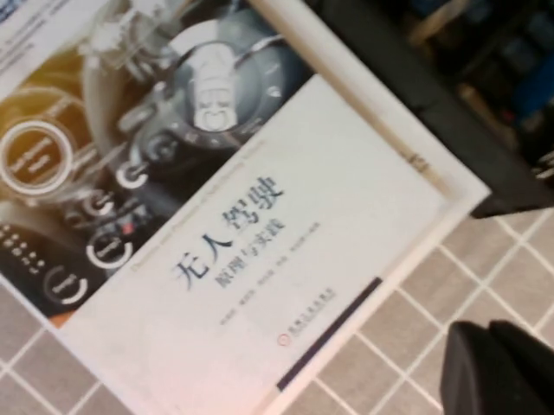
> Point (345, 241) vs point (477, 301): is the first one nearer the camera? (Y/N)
Y.
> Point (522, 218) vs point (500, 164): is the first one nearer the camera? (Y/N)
N.
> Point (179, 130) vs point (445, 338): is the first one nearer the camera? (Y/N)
Y.
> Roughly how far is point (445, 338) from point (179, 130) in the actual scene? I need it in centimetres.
~21.5 centimetres.
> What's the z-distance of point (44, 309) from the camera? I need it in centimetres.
~26.9 centimetres.
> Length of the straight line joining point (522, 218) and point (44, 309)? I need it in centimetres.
~29.8 centimetres.
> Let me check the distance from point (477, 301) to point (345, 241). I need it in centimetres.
~12.1 centimetres.
